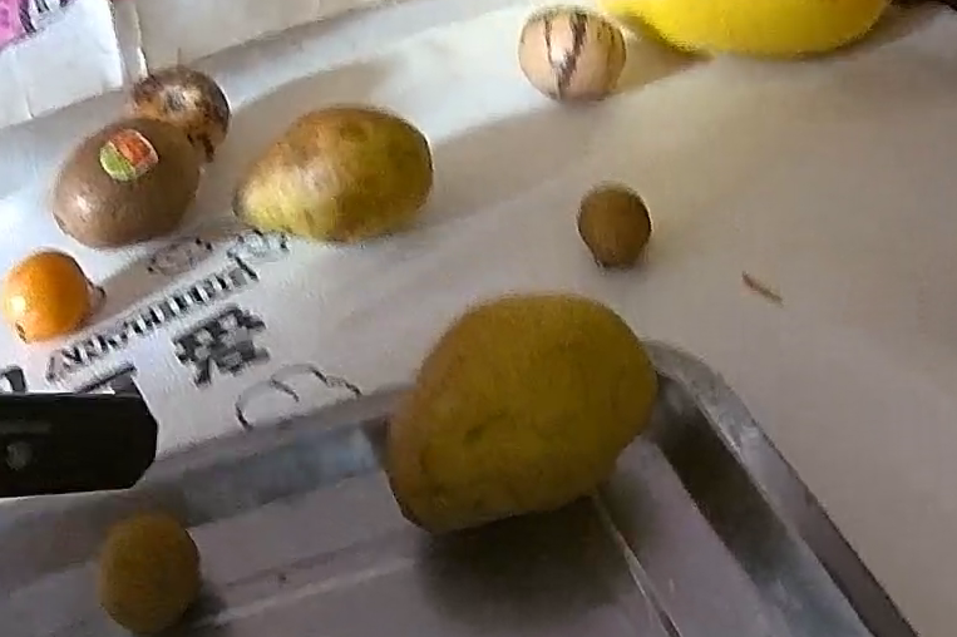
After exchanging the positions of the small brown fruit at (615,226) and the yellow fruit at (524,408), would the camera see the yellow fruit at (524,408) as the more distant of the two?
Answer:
Yes
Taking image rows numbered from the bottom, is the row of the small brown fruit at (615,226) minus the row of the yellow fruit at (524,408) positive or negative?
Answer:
Positive
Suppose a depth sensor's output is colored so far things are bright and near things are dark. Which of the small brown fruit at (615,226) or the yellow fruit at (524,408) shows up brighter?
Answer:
The small brown fruit
